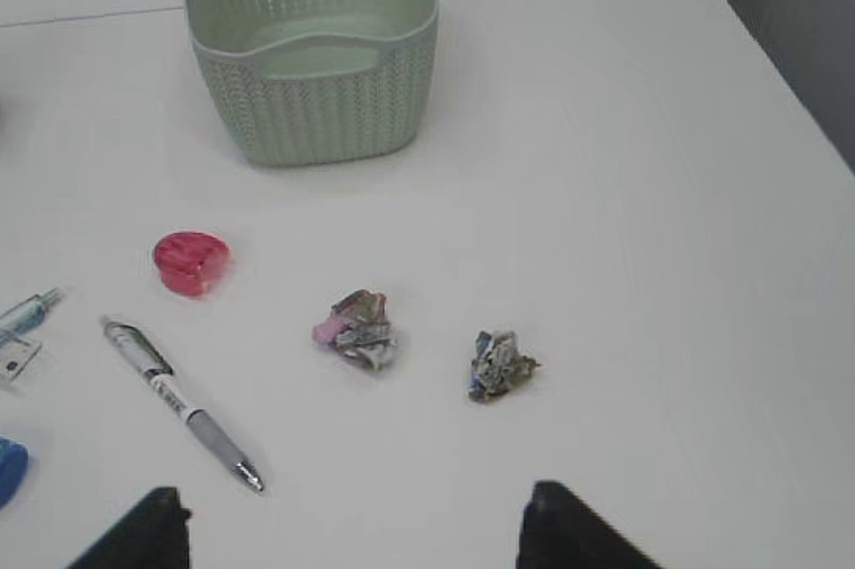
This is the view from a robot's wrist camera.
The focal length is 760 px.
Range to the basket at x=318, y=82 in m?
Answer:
0.442 m
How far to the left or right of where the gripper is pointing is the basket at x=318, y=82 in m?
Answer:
Left by 0.012 m
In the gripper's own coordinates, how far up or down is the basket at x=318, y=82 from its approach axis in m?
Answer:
Up by 0.029 m
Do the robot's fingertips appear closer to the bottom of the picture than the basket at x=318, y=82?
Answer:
Yes
